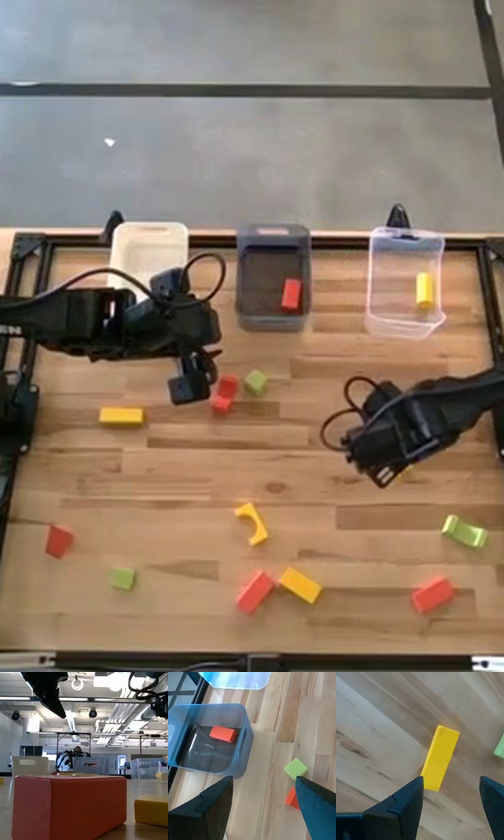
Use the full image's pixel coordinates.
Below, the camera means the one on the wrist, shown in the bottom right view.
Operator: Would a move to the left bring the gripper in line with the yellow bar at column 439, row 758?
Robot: Yes
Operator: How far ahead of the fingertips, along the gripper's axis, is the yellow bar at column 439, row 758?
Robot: 6.6 centimetres
